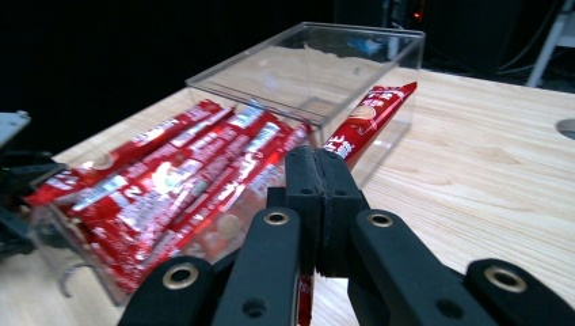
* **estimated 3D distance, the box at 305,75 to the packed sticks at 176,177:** 29 centimetres
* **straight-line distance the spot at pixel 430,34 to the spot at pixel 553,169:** 173 centimetres
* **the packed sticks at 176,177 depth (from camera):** 18 centimetres
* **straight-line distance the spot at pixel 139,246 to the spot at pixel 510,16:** 160 centimetres
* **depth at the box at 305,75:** 42 centimetres
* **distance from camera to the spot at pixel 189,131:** 24 centimetres
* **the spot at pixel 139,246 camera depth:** 15 centimetres
